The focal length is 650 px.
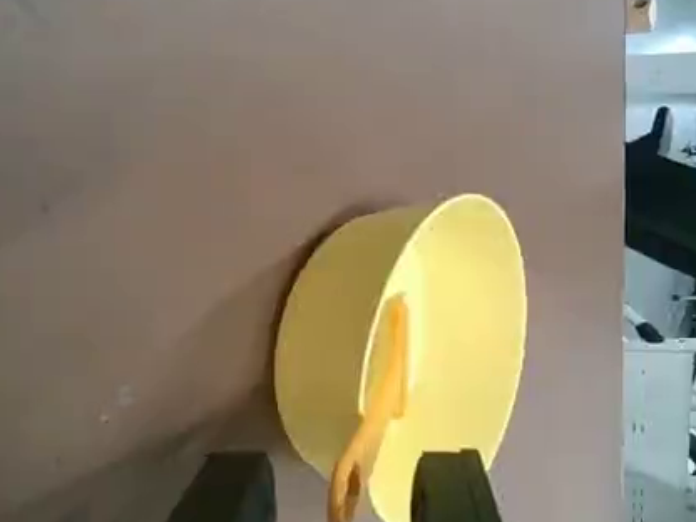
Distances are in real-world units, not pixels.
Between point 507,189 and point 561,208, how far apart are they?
0.093m

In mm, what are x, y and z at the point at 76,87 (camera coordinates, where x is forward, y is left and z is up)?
(153, 62, 40)

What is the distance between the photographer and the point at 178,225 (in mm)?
180

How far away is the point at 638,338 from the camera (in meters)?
2.341

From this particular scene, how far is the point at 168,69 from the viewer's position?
0.172 meters

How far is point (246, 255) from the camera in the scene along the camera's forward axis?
201 mm

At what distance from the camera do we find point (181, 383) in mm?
186

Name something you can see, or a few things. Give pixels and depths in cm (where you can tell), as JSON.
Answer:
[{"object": "orange spatula", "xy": [380, 378]}, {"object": "yellow cup", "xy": [454, 295], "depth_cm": 27.0}]

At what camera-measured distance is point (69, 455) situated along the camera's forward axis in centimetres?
16.1

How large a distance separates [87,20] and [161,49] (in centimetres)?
2.0

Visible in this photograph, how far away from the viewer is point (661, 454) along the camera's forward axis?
2.492 m

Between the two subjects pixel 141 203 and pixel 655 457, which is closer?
pixel 141 203

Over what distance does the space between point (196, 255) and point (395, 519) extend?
0.104 meters

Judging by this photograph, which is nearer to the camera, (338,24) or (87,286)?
(87,286)

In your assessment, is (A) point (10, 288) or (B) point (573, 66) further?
(B) point (573, 66)

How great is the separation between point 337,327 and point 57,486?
0.268ft

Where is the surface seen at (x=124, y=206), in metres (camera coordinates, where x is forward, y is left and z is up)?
(0.166, 0.056, 0.014)

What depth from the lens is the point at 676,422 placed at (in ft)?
7.800
